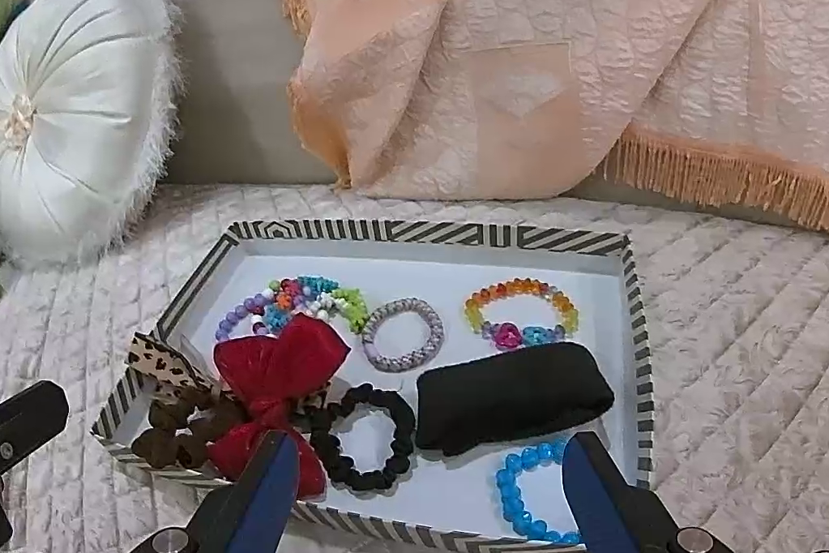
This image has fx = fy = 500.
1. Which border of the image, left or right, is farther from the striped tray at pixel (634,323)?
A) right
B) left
B
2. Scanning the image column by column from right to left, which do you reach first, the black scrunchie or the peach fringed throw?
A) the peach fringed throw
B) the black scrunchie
A
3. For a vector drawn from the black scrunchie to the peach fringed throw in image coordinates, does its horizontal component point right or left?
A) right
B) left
A
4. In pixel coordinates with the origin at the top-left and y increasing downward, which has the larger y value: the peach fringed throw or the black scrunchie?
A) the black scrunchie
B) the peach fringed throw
A
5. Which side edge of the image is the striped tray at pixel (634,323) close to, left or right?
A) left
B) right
B
